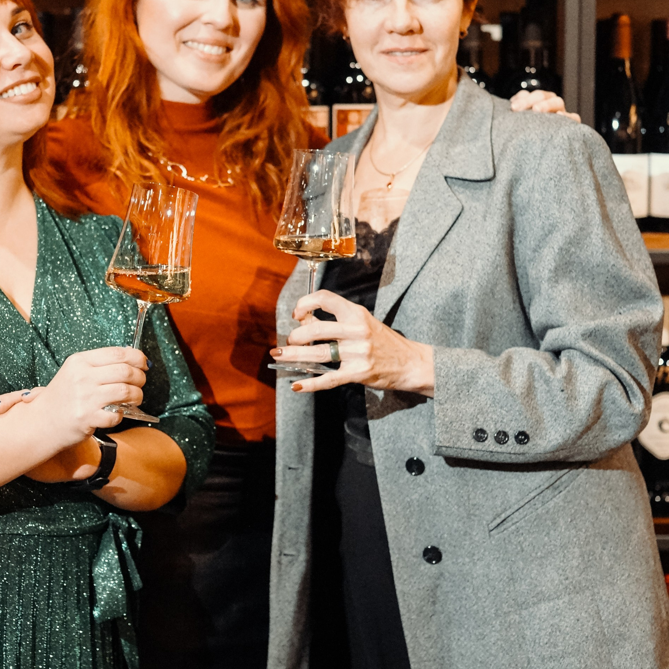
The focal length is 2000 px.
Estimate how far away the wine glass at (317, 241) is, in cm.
202.0
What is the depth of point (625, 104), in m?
2.716
